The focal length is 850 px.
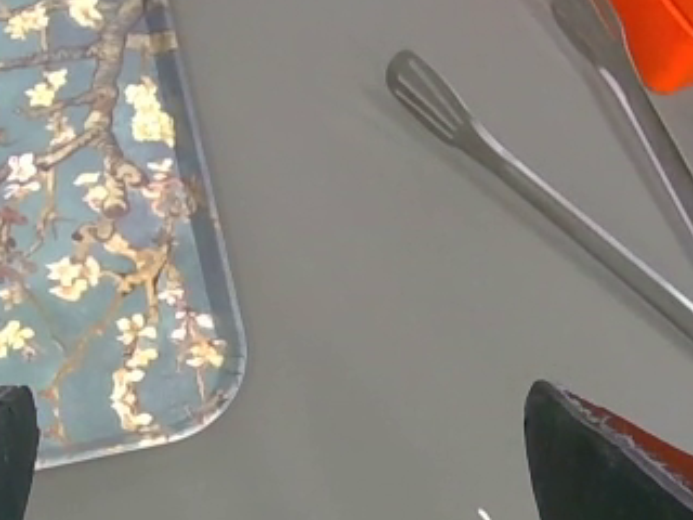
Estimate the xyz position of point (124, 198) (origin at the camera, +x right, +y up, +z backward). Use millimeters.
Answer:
(-116, 32, -434)

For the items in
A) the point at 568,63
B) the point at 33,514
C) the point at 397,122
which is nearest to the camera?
the point at 33,514

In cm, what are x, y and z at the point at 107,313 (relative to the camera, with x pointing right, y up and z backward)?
(-11.7, -2.6, -40.5)

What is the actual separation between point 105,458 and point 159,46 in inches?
9.20

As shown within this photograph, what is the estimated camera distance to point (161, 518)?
0.371 metres

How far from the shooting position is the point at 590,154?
0.513 m

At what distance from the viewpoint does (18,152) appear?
0.431 m

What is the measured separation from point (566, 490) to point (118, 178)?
353 mm

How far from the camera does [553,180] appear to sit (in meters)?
0.500

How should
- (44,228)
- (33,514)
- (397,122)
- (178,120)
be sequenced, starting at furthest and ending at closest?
(397,122) > (178,120) > (44,228) > (33,514)

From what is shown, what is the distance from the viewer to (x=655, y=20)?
521 mm

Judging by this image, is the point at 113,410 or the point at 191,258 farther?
the point at 191,258

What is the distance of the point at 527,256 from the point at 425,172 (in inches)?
2.88

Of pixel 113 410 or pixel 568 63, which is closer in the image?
pixel 113 410

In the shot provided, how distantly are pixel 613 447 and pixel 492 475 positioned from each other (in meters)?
0.314

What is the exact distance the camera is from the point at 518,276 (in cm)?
46.6

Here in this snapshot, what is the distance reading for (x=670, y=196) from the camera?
0.512 meters

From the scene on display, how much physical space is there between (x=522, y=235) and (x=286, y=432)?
6.93 inches

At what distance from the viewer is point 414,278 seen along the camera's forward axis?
452 mm

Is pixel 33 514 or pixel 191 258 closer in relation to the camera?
pixel 33 514

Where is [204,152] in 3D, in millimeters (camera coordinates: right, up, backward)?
(-78, 58, -460)

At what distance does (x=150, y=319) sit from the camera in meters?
0.408

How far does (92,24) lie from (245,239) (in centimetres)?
15.8
